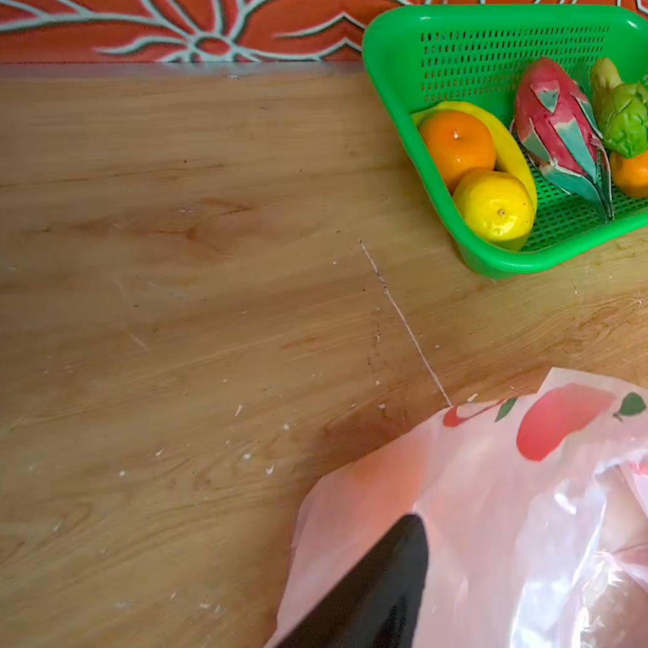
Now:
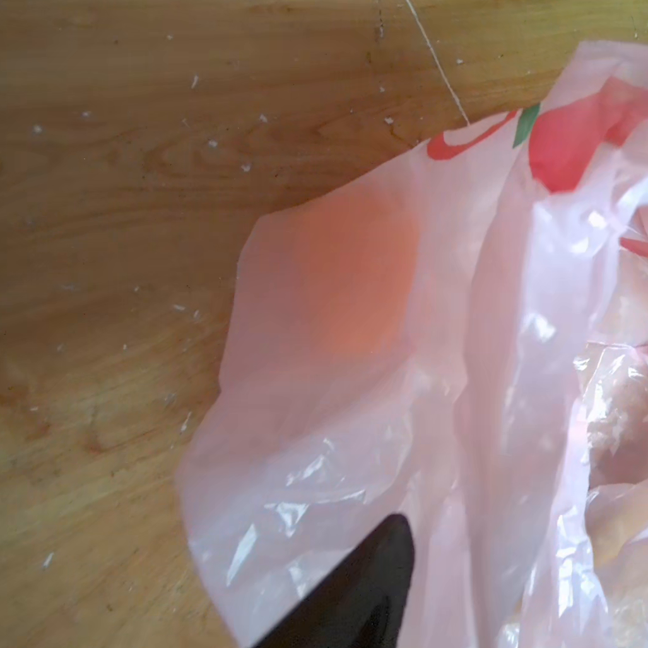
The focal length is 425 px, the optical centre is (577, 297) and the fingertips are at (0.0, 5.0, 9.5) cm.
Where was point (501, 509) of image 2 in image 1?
out of view
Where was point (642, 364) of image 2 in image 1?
[620, 570]
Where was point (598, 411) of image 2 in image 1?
[585, 620]
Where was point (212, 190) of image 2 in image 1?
[243, 494]
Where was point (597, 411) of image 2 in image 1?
[585, 619]
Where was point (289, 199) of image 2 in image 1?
[301, 489]
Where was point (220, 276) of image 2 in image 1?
[241, 569]
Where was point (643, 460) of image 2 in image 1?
out of view
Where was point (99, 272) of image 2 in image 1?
[147, 585]
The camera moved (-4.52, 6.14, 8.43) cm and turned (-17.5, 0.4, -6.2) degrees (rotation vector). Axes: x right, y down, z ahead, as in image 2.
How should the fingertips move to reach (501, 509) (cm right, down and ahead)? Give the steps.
Match in image 1: out of view, so can't triangulate
Depth by eye ≈ 11.6 cm
Right of the camera ≈ -2.1 cm
Down from the camera ≈ 5.4 cm
Offset = (right, down, depth) - fingertips = (-2.1, 5.4, 11.6) - (0.0, 5.0, 9.5) = (-2.1, 0.4, 2.1) cm
Between the fingers? no
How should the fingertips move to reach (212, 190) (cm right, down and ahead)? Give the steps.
Match in image 1: (243, 494)
Lens distortion: small, but non-square pixels can throw off triangulation
Depth by eye ≈ 22.1 cm
Right of the camera ≈ -19.1 cm
Down from the camera ≈ -5.2 cm
Offset = (right, down, depth) - fingertips = (-19.1, -5.2, 22.1) - (0.0, 5.0, 9.5) = (-19.1, -10.2, 12.6) cm
Between the fingers? no
